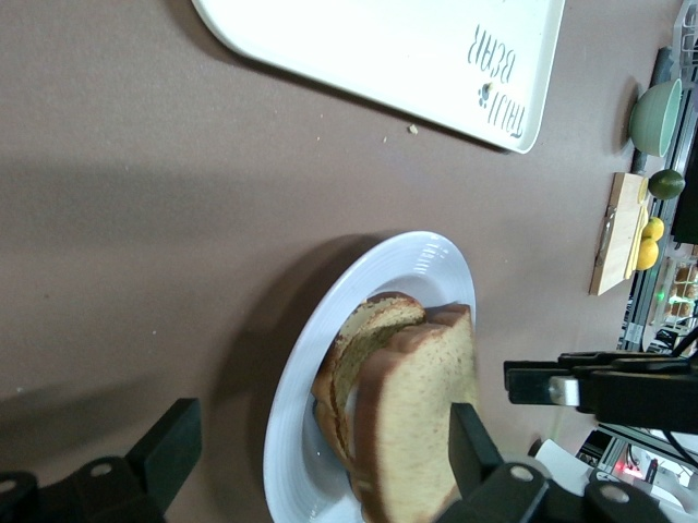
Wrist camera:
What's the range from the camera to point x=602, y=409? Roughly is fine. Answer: I'd estimate 29 centimeters.
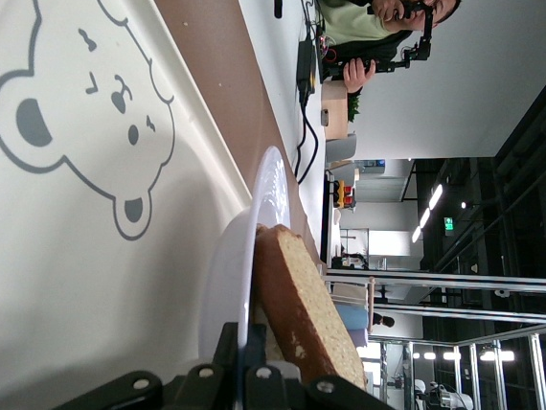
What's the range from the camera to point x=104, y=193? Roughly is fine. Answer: I'd estimate 17 centimeters.
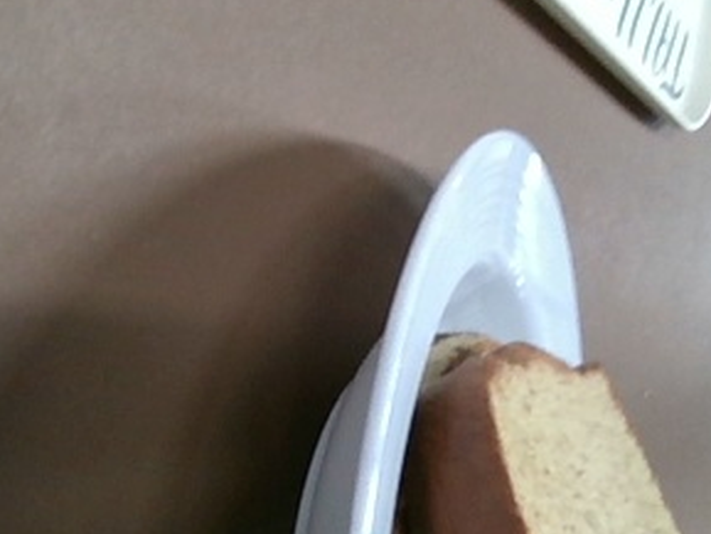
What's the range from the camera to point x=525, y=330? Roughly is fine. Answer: I'd estimate 26 centimeters.
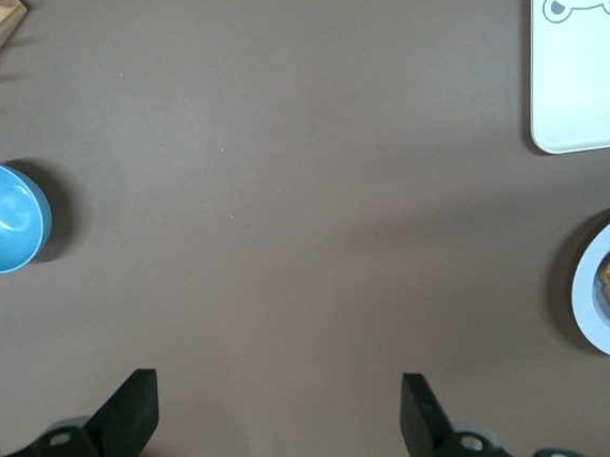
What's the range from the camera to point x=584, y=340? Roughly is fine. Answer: I'd estimate 58 centimeters.
